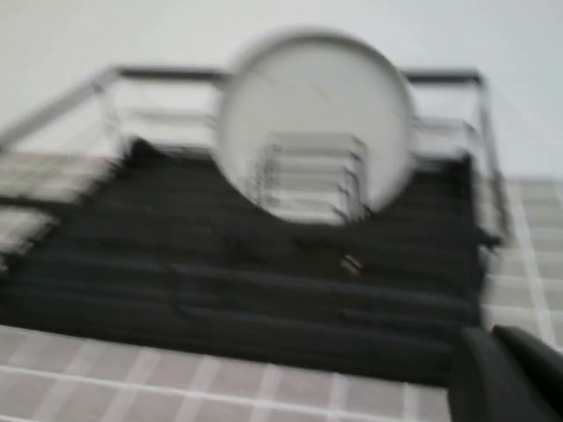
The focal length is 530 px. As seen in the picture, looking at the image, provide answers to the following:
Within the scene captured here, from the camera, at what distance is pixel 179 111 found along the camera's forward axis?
66.6 cm

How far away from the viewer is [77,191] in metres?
0.61

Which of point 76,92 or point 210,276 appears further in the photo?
point 76,92

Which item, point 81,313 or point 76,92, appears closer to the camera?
point 81,313

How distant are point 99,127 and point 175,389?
429 millimetres

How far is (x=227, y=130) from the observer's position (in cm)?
56.2

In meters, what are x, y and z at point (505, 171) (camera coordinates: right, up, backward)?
(0.270, 0.061, -0.645)

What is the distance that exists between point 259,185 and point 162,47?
0.682 ft

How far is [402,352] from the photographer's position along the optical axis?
387 millimetres

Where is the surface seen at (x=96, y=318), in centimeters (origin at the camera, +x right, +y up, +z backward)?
(-14.3, -7.5, -41.8)

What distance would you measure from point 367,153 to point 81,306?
12.36 inches

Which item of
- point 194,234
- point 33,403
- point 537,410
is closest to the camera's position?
point 537,410

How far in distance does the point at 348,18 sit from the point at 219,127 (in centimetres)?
18.1

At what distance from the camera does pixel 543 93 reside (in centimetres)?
59.3

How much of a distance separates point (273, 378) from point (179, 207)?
0.25 metres

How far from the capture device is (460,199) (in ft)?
1.88

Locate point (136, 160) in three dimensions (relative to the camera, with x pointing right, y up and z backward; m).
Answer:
(-0.174, 0.076, -0.652)

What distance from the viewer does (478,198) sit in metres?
0.59

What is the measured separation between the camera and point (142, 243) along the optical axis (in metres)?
0.50

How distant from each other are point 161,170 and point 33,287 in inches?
8.84

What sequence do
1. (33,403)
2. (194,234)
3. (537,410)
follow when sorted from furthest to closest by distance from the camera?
(194,234)
(33,403)
(537,410)

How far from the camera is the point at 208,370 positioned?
0.38 meters

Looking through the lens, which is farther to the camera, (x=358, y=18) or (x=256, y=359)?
(x=358, y=18)
